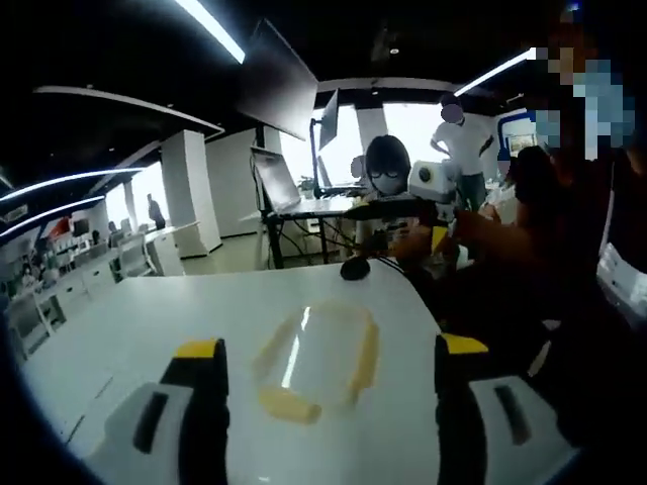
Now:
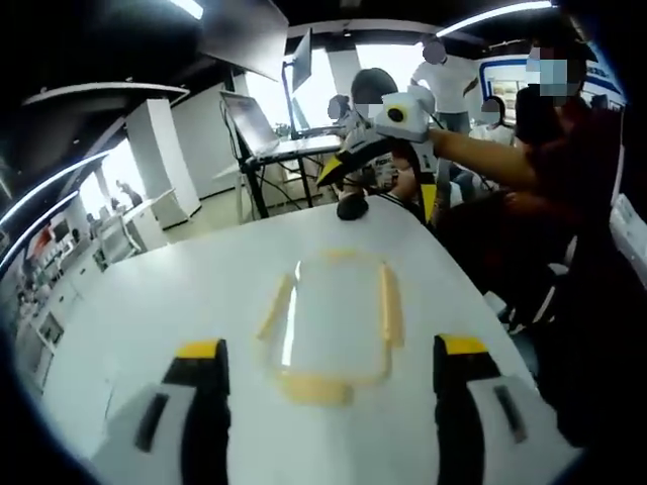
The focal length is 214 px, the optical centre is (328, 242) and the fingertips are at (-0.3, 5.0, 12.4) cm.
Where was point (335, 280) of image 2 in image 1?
[327, 328]
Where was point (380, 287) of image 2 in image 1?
[363, 339]
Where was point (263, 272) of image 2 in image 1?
[266, 314]
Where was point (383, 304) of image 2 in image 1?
[361, 352]
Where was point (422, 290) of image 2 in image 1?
[398, 345]
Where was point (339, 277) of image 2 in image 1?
[331, 327]
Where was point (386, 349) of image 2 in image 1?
[354, 388]
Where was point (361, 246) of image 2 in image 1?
[356, 303]
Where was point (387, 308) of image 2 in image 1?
[363, 356]
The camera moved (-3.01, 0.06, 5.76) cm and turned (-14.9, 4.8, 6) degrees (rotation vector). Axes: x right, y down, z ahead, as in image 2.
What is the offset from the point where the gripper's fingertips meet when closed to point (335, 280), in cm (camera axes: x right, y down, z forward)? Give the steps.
Same point in image 1: (327, 328)
Lens distortion: too large to triangulate
Depth ~ 30.0 cm
Right of the camera = (x - centre x) * depth / focal length = (335 - 328) * 30.0 / 214 = 1.0 cm
Down from the camera = (y - centre y) * depth / focal length = (280 - 242) * 30.0 / 214 = 5.3 cm
Offset = (right, down, depth) - fingertips = (1.0, 5.3, 30.0) - (-0.3, 5.0, 12.4) = (1.3, 0.3, 17.6) cm
Would the fingertips close on that exact spot? no
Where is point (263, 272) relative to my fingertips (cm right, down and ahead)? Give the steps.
Same point in image 1: (266, 314)
Lens distortion: small
With the camera's turn undone = (266, 314) rotated by (14.9, -4.8, -6) degrees = (255, 264)
Parallax in x = 255 - 263 = -8 px, too small to triangulate
Depth ~ 34.9 cm
Right of the camera ~ -11.0 cm
Down from the camera ~ 5.1 cm
Offset = (right, down, depth) - fingertips = (-11.0, 5.1, 34.9) - (-0.3, 5.0, 12.4) = (-10.7, 0.1, 22.5) cm
Would the fingertips close on that exact spot? no
